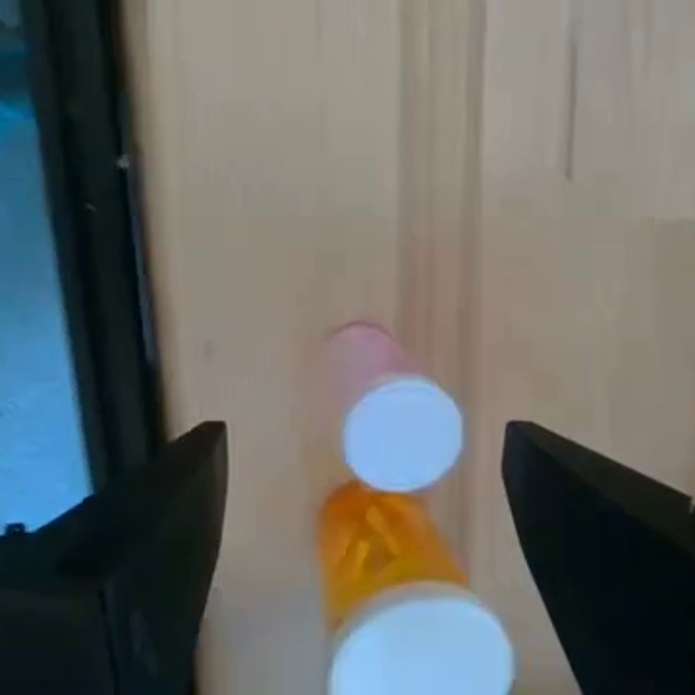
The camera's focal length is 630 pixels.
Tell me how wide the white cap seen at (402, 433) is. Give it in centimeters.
Around 2.7 centimetres.
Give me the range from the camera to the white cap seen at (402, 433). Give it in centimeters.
Around 13.8 centimetres.
